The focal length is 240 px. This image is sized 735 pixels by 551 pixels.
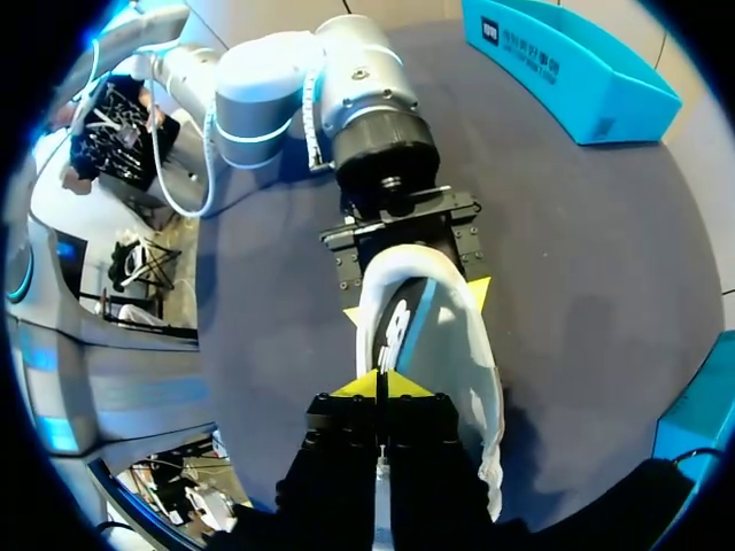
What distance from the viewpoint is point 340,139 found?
12.5 cm

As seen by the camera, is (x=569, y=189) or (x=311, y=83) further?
(x=569, y=189)

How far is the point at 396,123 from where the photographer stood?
11.5cm

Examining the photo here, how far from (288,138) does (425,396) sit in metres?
0.422

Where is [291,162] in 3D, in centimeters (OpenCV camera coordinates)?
(-14.2, -18.4, 32.0)

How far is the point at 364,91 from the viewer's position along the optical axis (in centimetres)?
15.4

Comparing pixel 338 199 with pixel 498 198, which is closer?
pixel 498 198

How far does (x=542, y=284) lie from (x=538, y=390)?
0.107 m

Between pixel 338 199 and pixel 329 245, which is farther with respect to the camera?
pixel 338 199

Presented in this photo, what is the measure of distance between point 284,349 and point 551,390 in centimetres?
29.7

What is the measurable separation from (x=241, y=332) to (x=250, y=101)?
278 millimetres

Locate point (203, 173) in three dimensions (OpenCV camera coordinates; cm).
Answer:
(-101.3, -61.0, 98.0)

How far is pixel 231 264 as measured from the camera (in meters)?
0.309

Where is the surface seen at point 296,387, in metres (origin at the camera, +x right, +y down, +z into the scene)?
(-0.100, 0.121, 0.247)

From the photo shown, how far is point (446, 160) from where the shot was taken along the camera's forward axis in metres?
0.256

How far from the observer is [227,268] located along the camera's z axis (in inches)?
12.24

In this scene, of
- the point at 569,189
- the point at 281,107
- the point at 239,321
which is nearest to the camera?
the point at 281,107

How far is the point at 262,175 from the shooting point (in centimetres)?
33.2

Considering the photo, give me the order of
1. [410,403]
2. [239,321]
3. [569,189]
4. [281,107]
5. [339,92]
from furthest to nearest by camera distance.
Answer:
[239,321], [569,189], [281,107], [339,92], [410,403]

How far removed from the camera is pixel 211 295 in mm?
311

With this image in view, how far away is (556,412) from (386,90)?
1.123 feet

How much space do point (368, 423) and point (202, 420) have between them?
29.28 inches

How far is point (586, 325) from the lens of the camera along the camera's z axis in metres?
0.183
